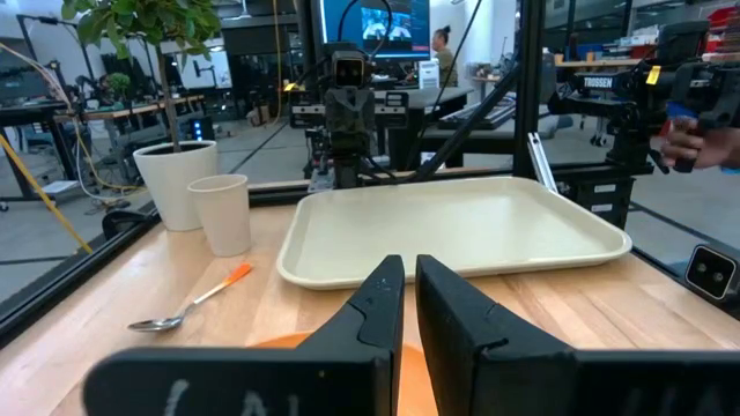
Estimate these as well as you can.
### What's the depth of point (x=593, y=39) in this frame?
Roughly 504 centimeters.

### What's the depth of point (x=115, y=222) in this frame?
Roughly 65 centimeters.

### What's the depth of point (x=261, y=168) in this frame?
Roughly 399 centimeters.

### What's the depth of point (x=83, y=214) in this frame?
Roughly 333 centimeters.

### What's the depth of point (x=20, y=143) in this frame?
Roughly 378 centimeters.

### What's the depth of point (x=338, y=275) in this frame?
Roughly 47 centimeters.

